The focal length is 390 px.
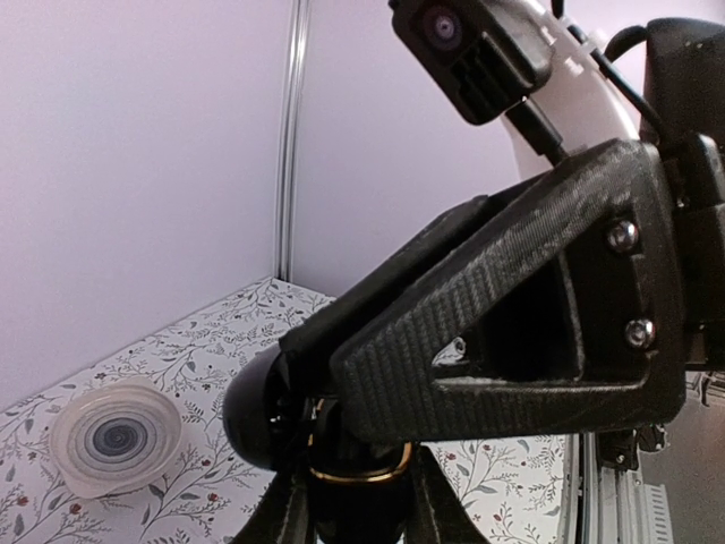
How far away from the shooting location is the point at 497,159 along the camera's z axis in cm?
67.3

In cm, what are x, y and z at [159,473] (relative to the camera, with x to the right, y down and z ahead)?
(-22.9, 23.6, 35.9)

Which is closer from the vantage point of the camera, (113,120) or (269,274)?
(113,120)

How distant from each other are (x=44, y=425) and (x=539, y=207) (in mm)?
607

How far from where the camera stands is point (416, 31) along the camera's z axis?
11.1 cm

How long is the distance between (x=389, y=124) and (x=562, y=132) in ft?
2.248

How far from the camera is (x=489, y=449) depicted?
1.527ft

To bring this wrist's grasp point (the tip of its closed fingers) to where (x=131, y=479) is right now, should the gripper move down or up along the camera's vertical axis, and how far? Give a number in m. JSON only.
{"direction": "down", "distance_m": 0.191}

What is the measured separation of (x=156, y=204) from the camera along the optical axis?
593 millimetres

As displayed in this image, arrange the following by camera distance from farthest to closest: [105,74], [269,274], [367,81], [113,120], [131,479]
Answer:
[269,274] → [367,81] → [113,120] → [105,74] → [131,479]

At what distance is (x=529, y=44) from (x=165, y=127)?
2.050ft

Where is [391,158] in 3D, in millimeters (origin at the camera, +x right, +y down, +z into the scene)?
(66, -222, 767)

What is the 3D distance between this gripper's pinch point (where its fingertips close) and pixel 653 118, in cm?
13.8

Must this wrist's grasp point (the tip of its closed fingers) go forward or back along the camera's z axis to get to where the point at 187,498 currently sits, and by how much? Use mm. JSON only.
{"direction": "forward", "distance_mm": 253}

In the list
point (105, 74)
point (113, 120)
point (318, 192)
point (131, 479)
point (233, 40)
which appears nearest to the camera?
point (131, 479)

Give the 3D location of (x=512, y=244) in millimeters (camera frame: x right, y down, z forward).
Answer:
(26, -4, 63)

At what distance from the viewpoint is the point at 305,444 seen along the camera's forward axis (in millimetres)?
78

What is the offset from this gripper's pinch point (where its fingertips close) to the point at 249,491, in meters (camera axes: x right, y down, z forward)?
(-0.124, 0.201, 0.281)

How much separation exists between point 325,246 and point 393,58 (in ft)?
1.471

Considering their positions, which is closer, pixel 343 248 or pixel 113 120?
pixel 113 120

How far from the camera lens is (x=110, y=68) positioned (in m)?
0.436

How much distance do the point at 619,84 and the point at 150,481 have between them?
501mm

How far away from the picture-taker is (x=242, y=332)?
2.260 ft

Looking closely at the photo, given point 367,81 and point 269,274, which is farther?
point 269,274

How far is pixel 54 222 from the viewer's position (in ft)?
1.398

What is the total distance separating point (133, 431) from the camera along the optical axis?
0.409m

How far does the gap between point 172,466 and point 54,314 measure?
0.292m
